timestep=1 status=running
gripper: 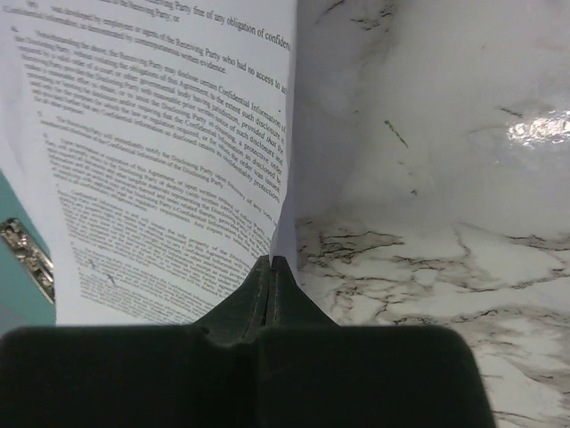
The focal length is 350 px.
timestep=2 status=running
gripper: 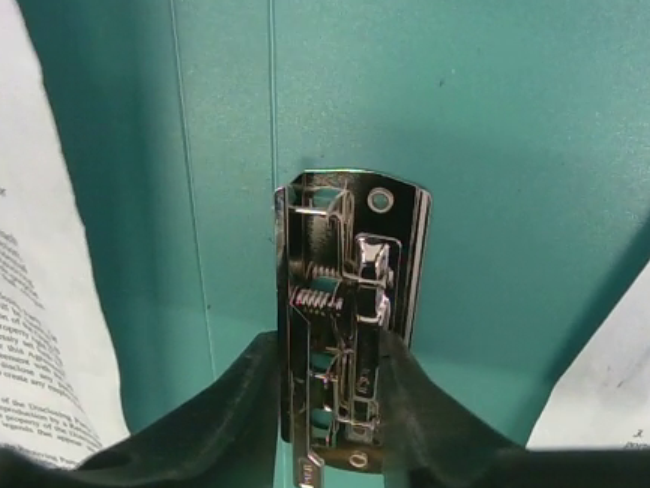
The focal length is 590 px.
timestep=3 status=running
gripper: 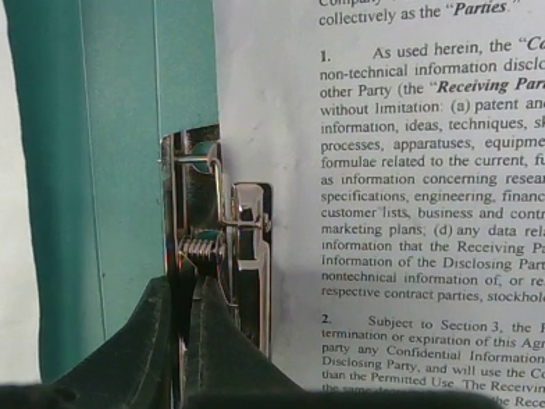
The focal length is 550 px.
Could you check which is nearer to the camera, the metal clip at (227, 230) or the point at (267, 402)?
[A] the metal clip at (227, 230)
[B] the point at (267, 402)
B
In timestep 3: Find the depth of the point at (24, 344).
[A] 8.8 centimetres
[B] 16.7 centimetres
B
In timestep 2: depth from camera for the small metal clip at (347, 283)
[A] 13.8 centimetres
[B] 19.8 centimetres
A
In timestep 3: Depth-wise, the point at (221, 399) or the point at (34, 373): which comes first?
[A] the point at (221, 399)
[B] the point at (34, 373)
A
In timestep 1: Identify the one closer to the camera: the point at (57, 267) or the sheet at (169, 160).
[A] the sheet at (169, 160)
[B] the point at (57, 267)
A
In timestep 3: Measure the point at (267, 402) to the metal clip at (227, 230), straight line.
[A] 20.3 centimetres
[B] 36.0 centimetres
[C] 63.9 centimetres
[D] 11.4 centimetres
D
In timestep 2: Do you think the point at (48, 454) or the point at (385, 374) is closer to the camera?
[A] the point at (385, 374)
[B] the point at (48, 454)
A
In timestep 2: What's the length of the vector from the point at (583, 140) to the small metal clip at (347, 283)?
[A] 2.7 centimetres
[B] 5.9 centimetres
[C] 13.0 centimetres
B
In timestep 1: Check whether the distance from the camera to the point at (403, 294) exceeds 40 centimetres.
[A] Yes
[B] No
B
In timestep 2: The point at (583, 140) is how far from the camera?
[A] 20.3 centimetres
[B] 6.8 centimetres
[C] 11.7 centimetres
C
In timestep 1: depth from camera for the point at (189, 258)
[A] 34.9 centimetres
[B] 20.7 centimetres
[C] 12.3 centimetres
B
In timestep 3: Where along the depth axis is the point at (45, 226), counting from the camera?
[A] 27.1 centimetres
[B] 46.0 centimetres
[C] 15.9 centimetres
C
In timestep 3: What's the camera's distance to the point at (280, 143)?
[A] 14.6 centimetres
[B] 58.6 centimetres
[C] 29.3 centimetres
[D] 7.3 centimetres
A
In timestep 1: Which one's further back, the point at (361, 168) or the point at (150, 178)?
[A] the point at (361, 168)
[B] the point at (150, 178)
B
